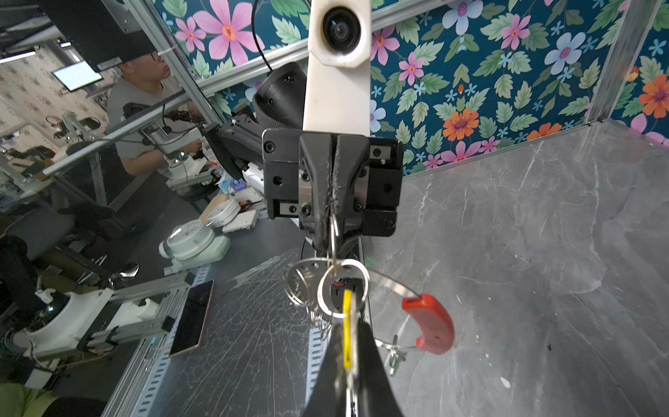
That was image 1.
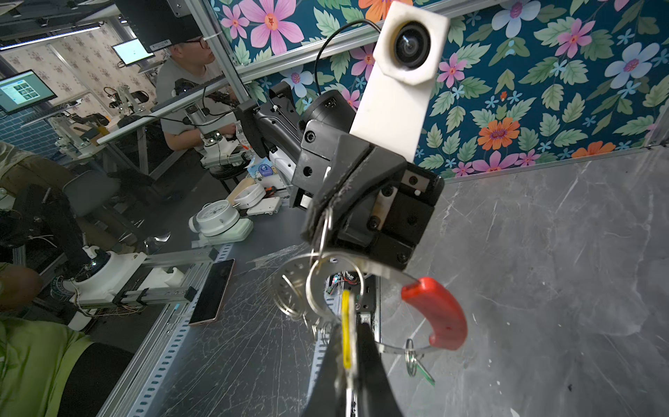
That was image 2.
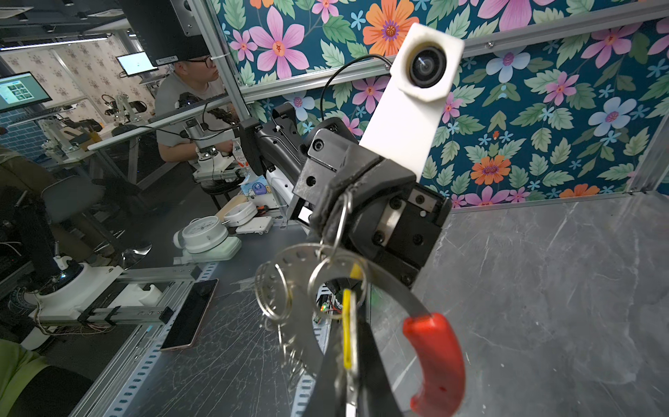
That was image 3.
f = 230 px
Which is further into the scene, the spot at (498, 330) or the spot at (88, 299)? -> spot at (88, 299)
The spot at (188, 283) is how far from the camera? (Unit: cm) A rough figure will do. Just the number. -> 65
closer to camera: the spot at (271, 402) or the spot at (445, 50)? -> spot at (445, 50)
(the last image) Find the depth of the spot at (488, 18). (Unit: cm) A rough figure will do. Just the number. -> 49
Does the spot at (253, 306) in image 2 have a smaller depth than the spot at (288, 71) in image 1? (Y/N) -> N
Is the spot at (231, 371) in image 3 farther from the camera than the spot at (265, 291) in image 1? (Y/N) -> N
